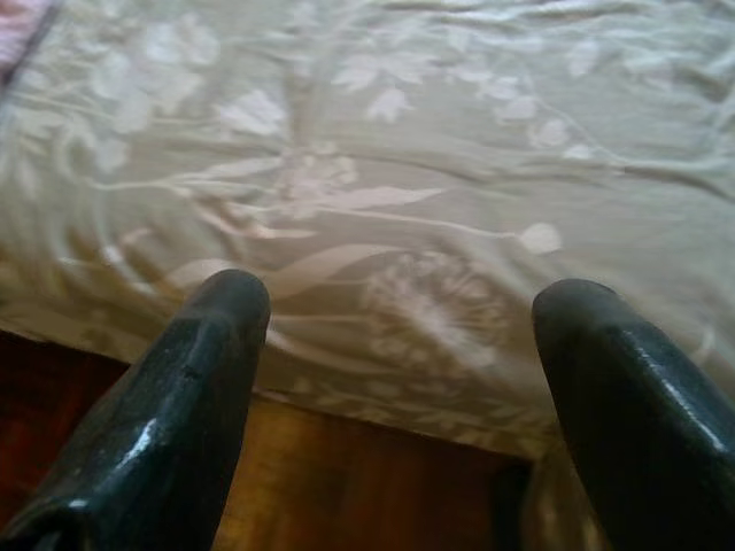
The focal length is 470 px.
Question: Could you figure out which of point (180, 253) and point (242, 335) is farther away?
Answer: point (180, 253)

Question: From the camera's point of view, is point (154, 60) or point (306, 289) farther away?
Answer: point (154, 60)

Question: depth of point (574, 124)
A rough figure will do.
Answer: ~29 cm

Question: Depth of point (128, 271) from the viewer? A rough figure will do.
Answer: ~32 cm

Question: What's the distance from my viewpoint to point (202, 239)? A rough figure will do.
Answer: ~31 cm

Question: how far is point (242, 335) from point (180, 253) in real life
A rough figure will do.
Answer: ~25 cm

